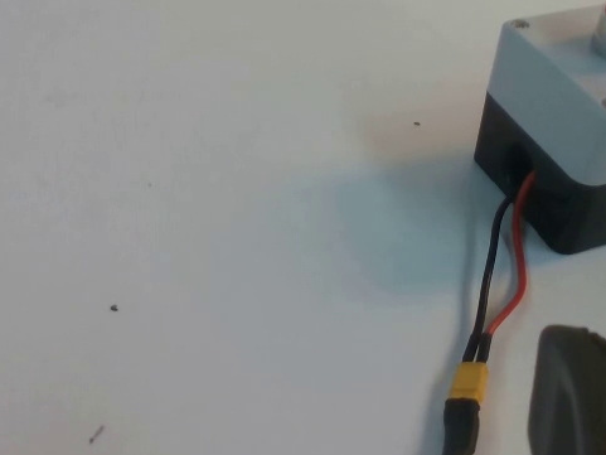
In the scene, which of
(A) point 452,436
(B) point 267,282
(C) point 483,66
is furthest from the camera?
(C) point 483,66

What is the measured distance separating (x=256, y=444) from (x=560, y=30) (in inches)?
7.54

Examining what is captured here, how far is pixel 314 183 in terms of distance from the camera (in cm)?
33.5

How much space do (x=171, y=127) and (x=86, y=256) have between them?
89 millimetres

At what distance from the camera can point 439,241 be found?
0.31 m

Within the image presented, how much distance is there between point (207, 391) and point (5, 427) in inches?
2.54

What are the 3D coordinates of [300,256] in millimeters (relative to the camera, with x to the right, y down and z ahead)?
(-1, 12, 304)

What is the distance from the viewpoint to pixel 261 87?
0.39m

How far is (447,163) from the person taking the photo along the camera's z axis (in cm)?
34.5

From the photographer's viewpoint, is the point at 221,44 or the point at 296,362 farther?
the point at 221,44

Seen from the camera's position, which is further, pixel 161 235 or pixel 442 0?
pixel 442 0

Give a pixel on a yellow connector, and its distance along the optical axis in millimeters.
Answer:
(468, 386), 255 millimeters

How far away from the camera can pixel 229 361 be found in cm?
26.8

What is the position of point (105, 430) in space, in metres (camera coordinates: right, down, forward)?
(-0.063, 0.065, 0.249)

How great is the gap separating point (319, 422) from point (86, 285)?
10.7 cm

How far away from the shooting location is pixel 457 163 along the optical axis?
345mm

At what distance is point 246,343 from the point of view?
27.4cm

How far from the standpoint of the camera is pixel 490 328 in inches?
10.88
